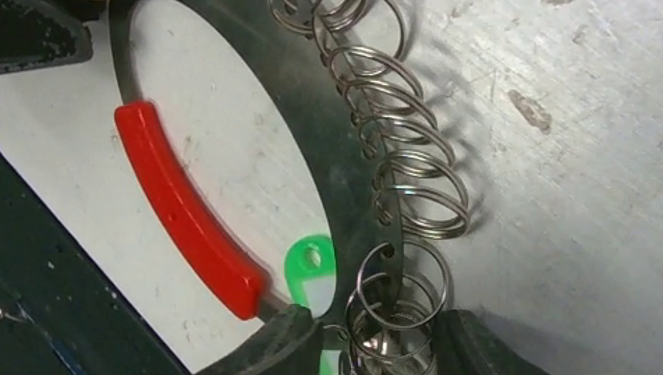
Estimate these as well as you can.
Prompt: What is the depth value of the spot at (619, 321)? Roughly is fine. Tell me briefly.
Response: Approximately 0.12 m.

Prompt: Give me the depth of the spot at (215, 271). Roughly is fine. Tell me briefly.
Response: Approximately 0.19 m.

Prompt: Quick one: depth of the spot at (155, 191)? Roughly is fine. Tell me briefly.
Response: 0.20 m.

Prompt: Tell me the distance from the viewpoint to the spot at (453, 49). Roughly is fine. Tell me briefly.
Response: Roughly 0.13 m.

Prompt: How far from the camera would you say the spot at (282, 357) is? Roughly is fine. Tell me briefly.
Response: It's 0.10 m away.

